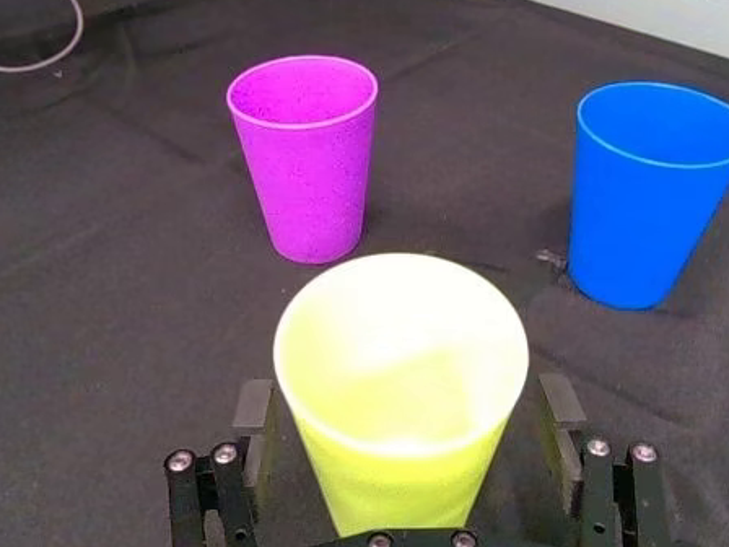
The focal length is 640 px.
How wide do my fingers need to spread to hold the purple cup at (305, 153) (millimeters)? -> 53 mm
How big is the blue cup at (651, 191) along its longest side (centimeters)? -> 9.5 cm
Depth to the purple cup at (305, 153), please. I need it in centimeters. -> 25.4 cm
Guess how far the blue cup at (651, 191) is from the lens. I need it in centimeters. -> 22.8 cm
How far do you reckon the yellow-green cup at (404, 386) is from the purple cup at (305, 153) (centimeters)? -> 10.0 cm
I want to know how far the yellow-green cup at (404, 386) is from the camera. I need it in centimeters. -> 20.0 cm
